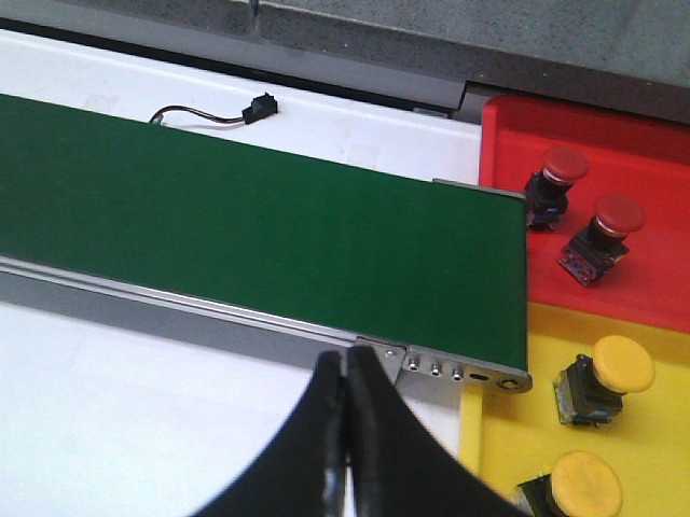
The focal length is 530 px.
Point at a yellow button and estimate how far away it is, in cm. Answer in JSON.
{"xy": [585, 485], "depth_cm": 28.8}
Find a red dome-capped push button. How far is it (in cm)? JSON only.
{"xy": [566, 164], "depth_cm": 43.8}
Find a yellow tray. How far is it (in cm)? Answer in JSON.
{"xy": [513, 436], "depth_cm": 37.8}
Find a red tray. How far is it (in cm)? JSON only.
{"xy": [638, 156], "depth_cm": 56.1}
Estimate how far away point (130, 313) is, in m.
0.42
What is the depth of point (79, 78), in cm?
57.6
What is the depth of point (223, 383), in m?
0.39
